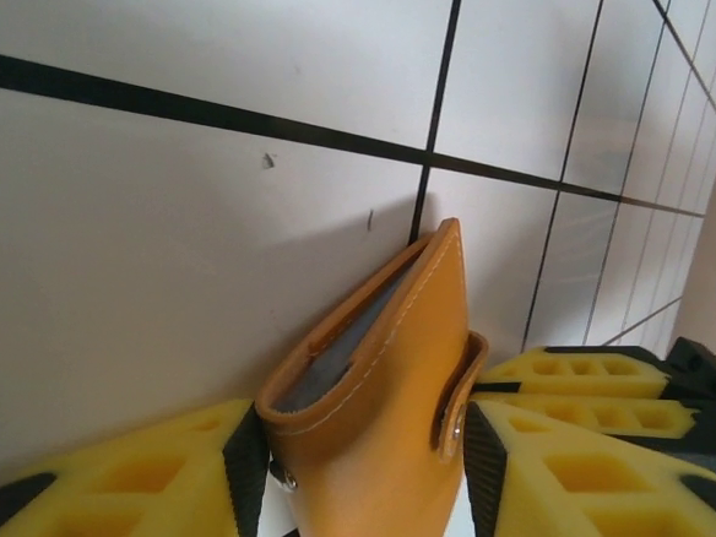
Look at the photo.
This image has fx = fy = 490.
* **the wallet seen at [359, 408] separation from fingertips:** 0.4 cm.
